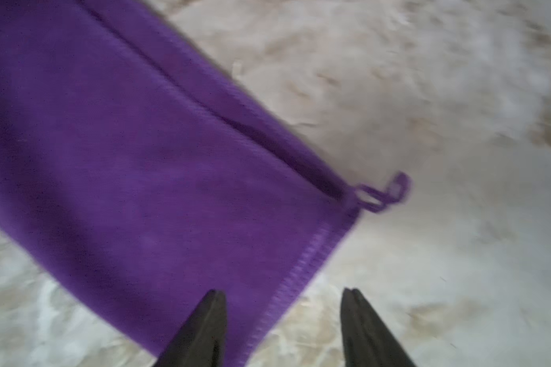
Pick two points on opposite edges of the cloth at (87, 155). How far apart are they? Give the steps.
Real size ~ 15.7 cm
Edges: (22, 247), (176, 31)
Apparent size = sqrt((176 - 22)**2 + (247 - 31)**2) = 265 px
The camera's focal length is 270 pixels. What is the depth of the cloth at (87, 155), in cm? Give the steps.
Depth = focal length * real size / apparent size = 270 * 15.7 / 265 = 16.0 cm
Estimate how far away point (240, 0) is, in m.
0.167
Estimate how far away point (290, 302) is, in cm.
17.5
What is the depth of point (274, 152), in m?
0.170
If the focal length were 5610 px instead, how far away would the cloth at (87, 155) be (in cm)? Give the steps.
Depth = focal length * real size / apparent size = 5610 * 15.7 / 265 = 332.4 cm
